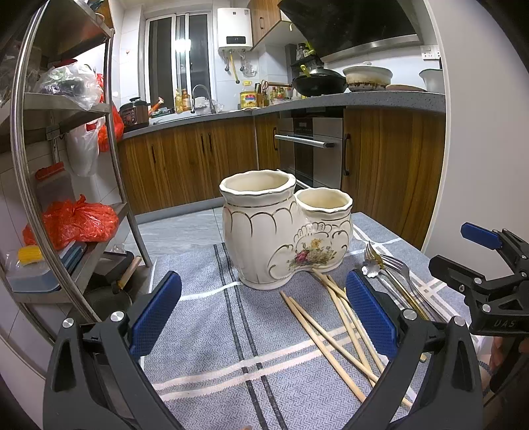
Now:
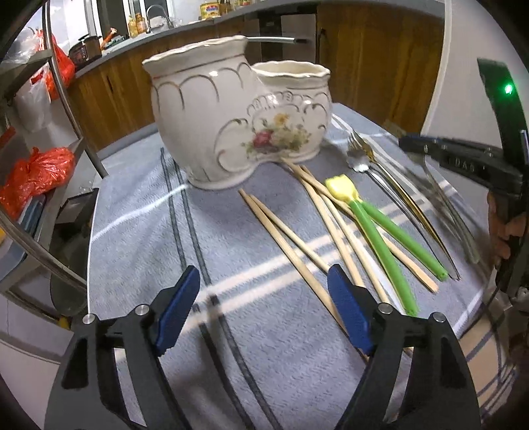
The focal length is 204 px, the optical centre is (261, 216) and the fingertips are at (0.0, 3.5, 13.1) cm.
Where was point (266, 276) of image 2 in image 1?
[297, 352]
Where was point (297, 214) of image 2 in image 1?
[322, 311]
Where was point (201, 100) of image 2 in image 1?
[265, 231]
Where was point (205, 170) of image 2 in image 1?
[257, 276]
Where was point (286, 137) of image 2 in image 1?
[318, 255]
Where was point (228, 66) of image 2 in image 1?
[284, 206]
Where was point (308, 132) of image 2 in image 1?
[334, 251]
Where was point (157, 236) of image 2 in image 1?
[216, 318]
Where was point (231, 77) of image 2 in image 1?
[285, 215]
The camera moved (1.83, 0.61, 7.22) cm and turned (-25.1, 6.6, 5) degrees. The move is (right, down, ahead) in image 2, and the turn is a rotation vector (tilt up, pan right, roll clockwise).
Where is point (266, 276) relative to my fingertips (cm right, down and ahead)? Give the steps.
In image 1: (297, 352)
Lens distortion: too large to triangulate
Depth by eye ≈ 13.9 cm
Right of the camera = (x - centre x) · depth / focal length = (266 - 261) · 13.9 / 204 = 0.3 cm
Down from the camera = (y - centre y) · depth / focal length = (276 - 216) · 13.9 / 204 = 4.1 cm
From the fingertips = (right, down, depth) - fingertips = (0.3, 4.1, 13.9) - (0.0, 3.5, 13.1) = (0.3, 0.6, 0.8) cm
Between the fingers? maybe
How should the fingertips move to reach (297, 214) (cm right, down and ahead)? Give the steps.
In image 1: (322, 311)
Lens distortion: too large to triangulate
Depth by eye ≈ 17.1 cm
Right of the camera = (x - centre x) · depth / focal length = (297 - 261) · 17.1 / 204 = 3.0 cm
Down from the camera = (y - centre y) · depth / focal length = (214 - 216) · 17.1 / 204 = -0.2 cm
From the fingertips = (right, down, depth) - fingertips = (3.0, -0.2, 17.1) - (0.0, 3.5, 13.1) = (3.0, -3.7, 4.0) cm
Between the fingers? no
